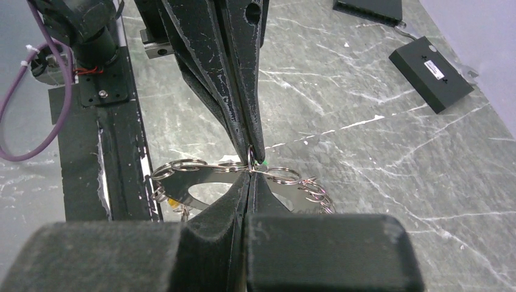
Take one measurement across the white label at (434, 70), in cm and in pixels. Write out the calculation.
True span ≈ 4.6 cm
Opposite edges: (427, 61), (441, 78)
Apparent span = sqrt((441 - 427)^2 + (78 - 61)^2) = 22 px
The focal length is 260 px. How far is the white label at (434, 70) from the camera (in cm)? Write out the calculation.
Distance from the camera = focal length * true span / apparent span = 260 * 4.6 / 22 = 54.4 cm
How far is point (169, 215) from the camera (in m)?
0.39
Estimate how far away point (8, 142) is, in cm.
38.2
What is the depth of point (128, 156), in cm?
40.5
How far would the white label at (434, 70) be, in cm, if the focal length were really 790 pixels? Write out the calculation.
Distance from the camera = focal length * true span / apparent span = 790 * 4.6 / 22 = 165.2 cm
